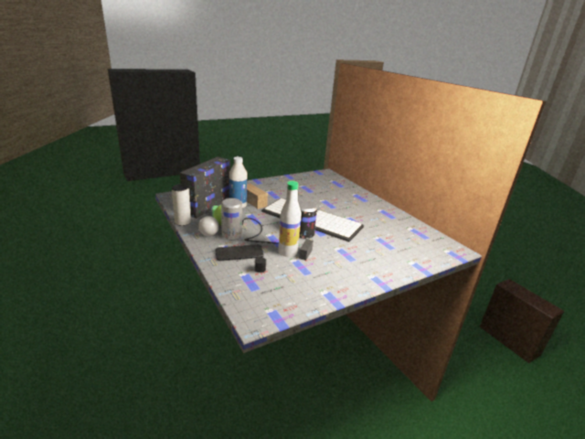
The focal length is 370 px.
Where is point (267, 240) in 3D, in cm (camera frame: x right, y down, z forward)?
(-8.2, 7.0, 120.4)

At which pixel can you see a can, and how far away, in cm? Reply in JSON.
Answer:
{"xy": [307, 219], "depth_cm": 119.2}

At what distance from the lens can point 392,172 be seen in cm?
149.0

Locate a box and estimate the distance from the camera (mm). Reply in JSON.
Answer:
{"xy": [207, 185], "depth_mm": 1310}

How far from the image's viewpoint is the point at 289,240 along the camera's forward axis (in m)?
1.100

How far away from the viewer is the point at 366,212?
1.443 m

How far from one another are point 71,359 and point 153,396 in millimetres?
432

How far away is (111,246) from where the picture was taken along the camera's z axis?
239.7cm

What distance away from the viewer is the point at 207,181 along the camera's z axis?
130.5cm

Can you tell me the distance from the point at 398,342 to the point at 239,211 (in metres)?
0.988

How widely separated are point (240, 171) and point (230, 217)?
258 mm

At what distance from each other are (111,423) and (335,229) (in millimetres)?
1095

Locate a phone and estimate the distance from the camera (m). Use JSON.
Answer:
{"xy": [239, 252], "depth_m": 1.116}

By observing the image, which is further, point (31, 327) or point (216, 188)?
point (31, 327)

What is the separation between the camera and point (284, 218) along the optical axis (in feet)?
3.516

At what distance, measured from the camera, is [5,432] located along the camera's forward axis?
131.2cm

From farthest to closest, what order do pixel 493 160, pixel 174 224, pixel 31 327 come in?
pixel 31 327 > pixel 174 224 > pixel 493 160

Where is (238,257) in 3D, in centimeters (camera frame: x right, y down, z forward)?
(-16.1, 11.3, 109.4)

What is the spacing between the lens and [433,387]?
1510mm

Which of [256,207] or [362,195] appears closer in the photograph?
[256,207]
